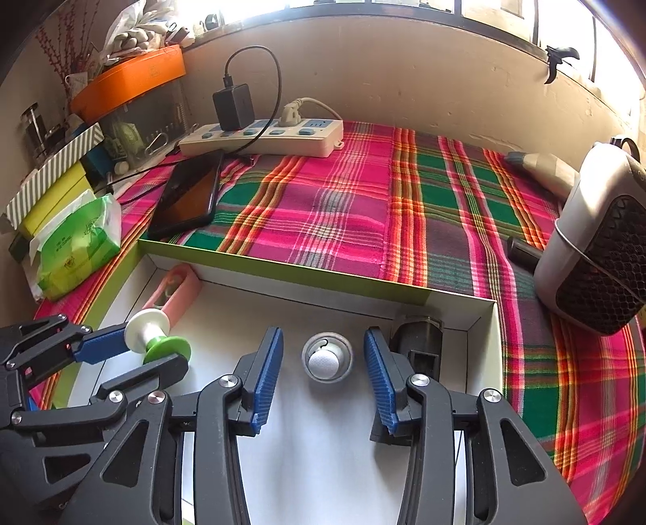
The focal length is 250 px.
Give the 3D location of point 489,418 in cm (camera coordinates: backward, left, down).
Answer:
(-5.4, -5.2, 4.5)

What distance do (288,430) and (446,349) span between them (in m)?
0.096

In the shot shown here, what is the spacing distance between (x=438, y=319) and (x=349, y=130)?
0.313m

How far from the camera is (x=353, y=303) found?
0.134 meters

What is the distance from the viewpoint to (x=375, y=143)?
29.3 cm

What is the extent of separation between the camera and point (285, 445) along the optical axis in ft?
0.331

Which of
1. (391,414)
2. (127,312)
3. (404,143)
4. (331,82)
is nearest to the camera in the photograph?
(391,414)

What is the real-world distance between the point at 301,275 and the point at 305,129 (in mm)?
220

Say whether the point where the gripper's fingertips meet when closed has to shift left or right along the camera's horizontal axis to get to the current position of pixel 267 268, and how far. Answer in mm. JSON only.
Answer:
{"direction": "left", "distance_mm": 30}

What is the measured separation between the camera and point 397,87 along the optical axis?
12.03 inches

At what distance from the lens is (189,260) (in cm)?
15.0

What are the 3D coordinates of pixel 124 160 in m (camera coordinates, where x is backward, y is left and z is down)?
(-0.340, 0.390, -0.219)

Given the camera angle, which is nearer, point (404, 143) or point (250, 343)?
point (250, 343)

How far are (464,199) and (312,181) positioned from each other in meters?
0.156

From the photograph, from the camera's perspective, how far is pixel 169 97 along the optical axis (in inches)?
13.48

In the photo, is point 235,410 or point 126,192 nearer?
point 235,410

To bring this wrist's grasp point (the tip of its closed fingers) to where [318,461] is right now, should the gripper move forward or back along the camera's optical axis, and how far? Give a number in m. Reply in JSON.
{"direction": "back", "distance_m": 0.034}

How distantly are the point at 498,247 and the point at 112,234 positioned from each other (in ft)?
1.208

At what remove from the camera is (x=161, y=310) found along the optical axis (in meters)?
0.132

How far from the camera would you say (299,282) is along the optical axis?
13.2cm

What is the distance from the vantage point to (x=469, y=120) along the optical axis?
0.299m

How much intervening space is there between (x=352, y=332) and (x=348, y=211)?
0.352ft

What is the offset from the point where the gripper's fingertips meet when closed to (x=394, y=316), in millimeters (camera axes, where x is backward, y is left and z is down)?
(-4, -40, -11)

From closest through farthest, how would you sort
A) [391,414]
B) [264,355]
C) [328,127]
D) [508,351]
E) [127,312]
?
[391,414]
[264,355]
[508,351]
[127,312]
[328,127]

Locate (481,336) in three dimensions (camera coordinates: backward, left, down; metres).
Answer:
(-0.110, -0.085, 0.035)

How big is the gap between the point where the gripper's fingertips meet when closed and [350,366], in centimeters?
2.3
